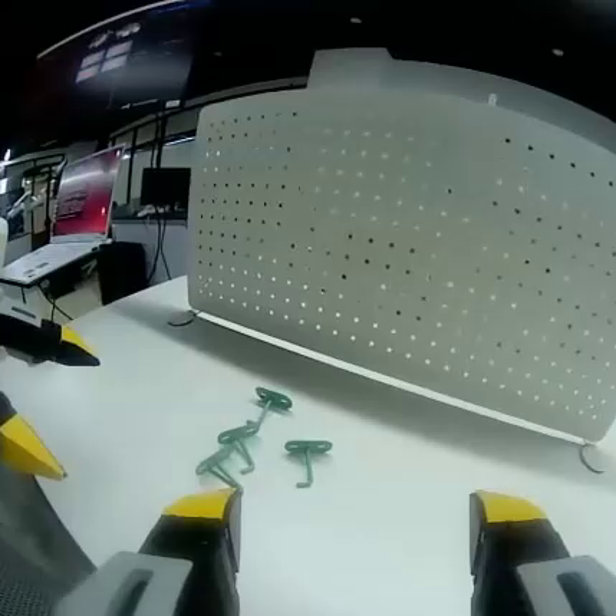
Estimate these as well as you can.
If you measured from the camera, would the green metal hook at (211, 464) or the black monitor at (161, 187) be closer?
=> the green metal hook
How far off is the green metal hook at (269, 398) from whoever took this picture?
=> about 327 millimeters
